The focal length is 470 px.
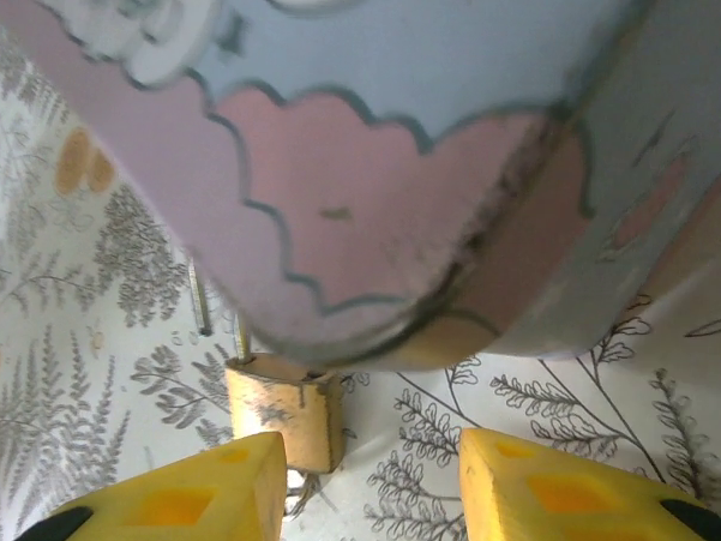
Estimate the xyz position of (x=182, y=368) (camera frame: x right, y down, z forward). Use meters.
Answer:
(-0.064, 0.036, 0.170)

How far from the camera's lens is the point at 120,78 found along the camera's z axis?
67 mm

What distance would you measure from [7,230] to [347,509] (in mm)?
311

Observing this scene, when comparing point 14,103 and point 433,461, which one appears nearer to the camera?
point 433,461

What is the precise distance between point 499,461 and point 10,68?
1.520ft

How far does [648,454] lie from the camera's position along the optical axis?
0.08 meters

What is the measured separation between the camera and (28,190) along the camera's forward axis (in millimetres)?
301

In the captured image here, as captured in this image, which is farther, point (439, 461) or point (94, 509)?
point (439, 461)

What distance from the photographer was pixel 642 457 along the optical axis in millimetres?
83

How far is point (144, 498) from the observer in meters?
0.07

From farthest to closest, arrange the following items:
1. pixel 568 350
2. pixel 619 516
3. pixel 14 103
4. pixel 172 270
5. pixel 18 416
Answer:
pixel 14 103 → pixel 18 416 → pixel 172 270 → pixel 568 350 → pixel 619 516

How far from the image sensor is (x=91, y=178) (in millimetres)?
246

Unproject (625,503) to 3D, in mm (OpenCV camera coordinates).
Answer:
(36, 32, 62)

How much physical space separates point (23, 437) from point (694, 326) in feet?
0.96

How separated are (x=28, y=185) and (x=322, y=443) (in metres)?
0.29

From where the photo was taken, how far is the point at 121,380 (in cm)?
19.3

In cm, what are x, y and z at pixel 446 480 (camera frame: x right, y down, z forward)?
(1.9, 4.7, 10.4)

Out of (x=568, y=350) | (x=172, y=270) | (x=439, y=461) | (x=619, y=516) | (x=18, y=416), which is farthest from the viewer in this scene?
(x=18, y=416)

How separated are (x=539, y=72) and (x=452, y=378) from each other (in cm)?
8.7

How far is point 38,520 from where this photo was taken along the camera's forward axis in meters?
0.21

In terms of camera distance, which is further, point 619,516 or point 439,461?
point 439,461

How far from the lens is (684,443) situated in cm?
8.0

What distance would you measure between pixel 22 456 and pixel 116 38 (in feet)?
0.83
